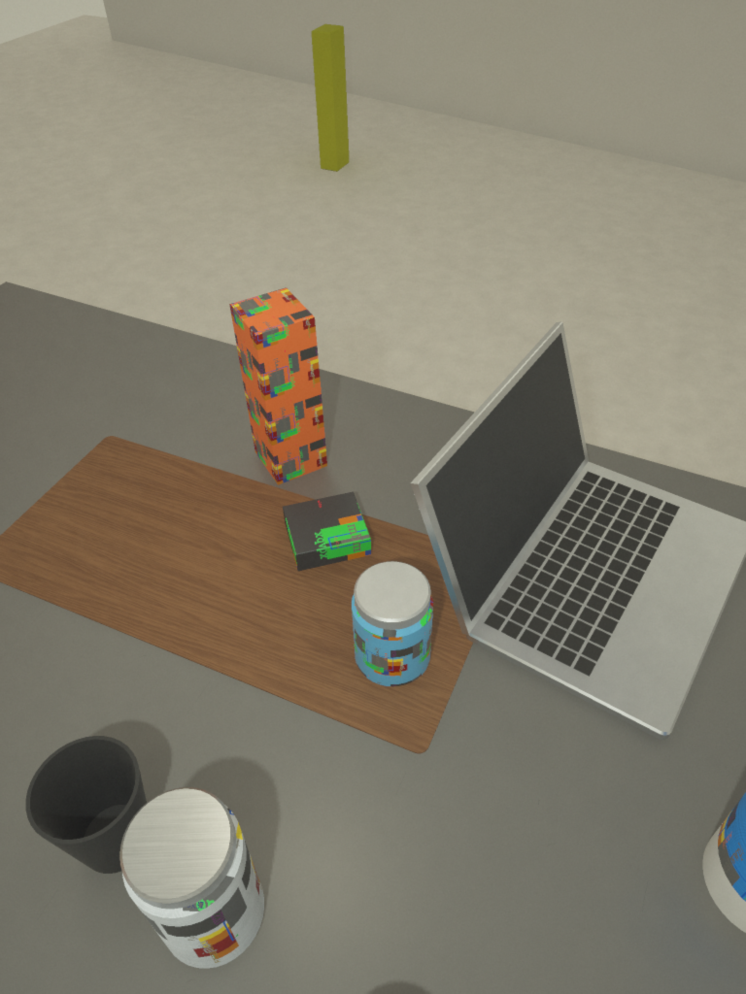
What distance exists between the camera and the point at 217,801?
0.499m

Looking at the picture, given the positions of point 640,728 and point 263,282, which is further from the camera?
point 263,282

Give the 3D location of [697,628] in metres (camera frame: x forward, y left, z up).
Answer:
(0.742, -0.320, -0.129)

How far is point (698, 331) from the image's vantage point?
2.465m

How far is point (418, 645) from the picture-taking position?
675 millimetres

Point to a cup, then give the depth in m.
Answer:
(86, 800), 0.618 m

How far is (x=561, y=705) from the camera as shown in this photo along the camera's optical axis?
2.301ft

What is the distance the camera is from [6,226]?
3.121m

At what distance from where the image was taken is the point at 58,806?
1.932ft

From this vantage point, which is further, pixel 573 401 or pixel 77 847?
pixel 573 401

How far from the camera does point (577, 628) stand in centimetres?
74.4

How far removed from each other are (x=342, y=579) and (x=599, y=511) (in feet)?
0.995

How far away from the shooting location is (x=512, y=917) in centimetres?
57.5

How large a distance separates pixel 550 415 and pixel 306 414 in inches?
10.79

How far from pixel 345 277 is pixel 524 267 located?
26.05 inches

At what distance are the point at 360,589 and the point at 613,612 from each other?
0.886ft

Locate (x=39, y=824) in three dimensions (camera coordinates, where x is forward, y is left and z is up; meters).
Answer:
(0.546, 0.242, -0.237)

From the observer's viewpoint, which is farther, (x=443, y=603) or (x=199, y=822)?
(x=443, y=603)
